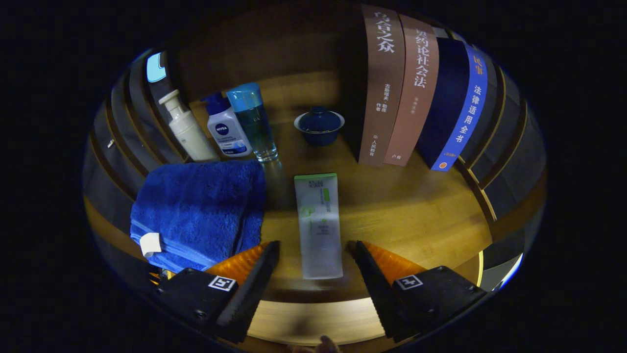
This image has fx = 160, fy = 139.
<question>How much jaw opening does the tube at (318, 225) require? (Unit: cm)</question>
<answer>4.4</answer>
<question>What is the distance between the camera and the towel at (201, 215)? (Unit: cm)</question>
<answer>11.8</answer>
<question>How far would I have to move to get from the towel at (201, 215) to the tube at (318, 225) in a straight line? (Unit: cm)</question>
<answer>12.1</answer>
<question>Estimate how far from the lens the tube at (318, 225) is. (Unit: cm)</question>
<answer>16.6</answer>
